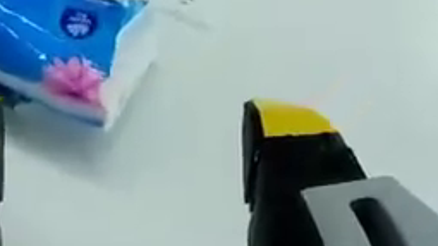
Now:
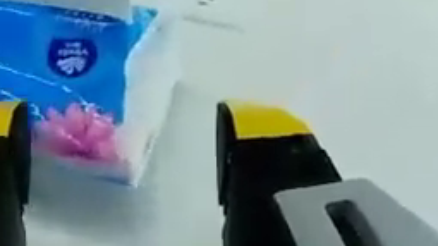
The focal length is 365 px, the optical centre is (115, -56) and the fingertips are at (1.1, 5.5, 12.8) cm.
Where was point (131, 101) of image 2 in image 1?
[116, 65]
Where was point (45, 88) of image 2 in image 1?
[55, 43]
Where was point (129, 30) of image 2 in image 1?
[124, 11]
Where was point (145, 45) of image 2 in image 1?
[133, 26]
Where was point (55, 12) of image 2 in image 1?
out of view
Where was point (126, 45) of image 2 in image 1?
[120, 22]
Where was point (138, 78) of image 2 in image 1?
[124, 49]
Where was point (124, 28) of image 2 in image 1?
[121, 9]
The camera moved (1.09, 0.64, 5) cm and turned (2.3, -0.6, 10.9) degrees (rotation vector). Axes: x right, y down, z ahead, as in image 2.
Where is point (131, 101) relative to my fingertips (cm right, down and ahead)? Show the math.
Same point in image 1: (116, 65)
Lens distortion: too large to triangulate
Estimated depth: about 13.8 cm
Right of the camera: about 0.7 cm
Down from the camera: about 6.4 cm
Offset = (right, down, depth) - fingertips = (0.7, 6.4, 13.8) - (1.1, 5.5, 12.8) = (-0.4, 0.9, 1.0) cm
Between the fingers? maybe
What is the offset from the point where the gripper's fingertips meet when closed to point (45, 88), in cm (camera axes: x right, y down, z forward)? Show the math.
Same point in image 1: (55, 43)
Lens distortion: too large to triangulate
Estimated depth: about 13.6 cm
Right of the camera: about -2.8 cm
Down from the camera: about 5.8 cm
Offset = (right, down, depth) - fingertips = (-2.8, 5.8, 13.6) - (1.1, 5.5, 12.8) = (-3.9, 0.3, 0.8) cm
Between the fingers? maybe
